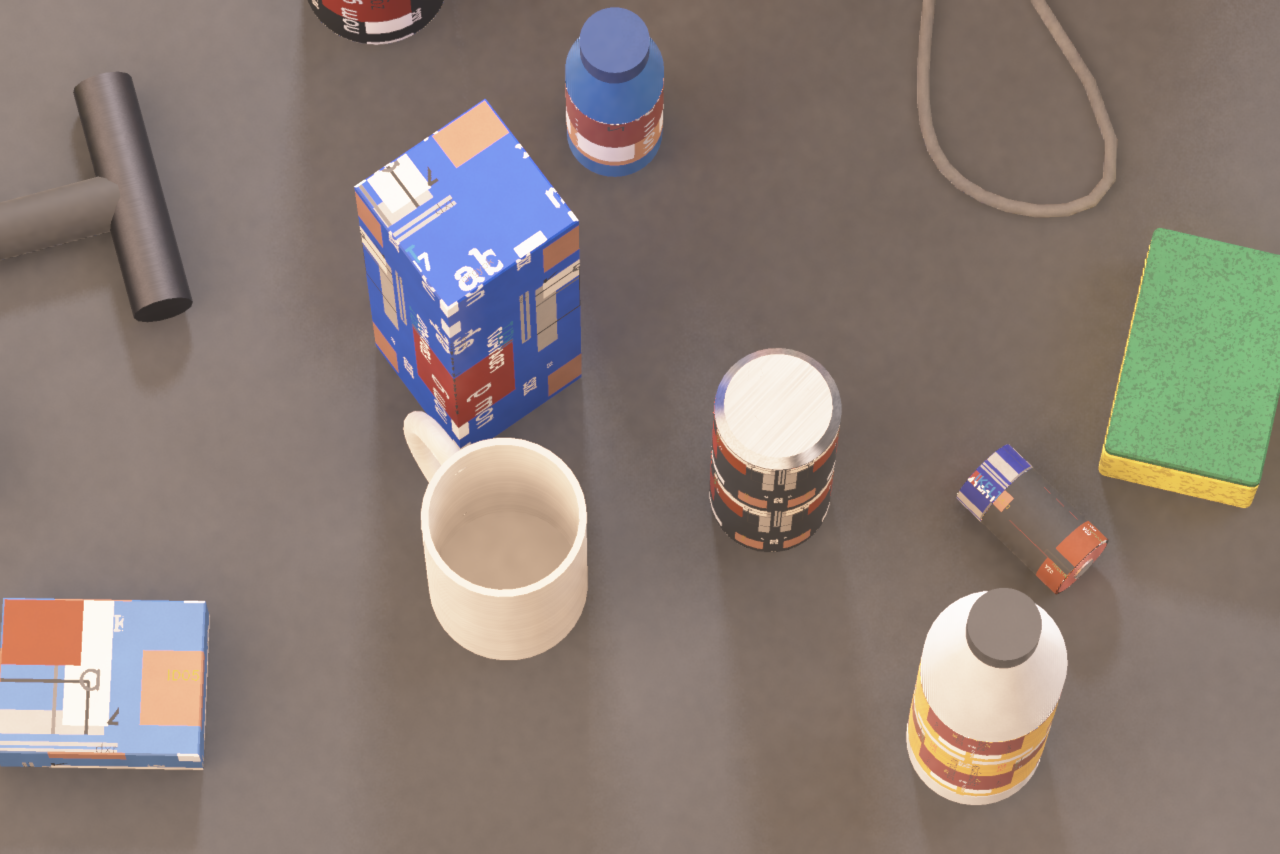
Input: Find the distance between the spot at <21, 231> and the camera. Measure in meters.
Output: The depth is 2.40 metres.
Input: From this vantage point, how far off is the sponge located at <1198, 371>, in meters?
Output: Roughly 2.37 metres.
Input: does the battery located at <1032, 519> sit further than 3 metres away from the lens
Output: no
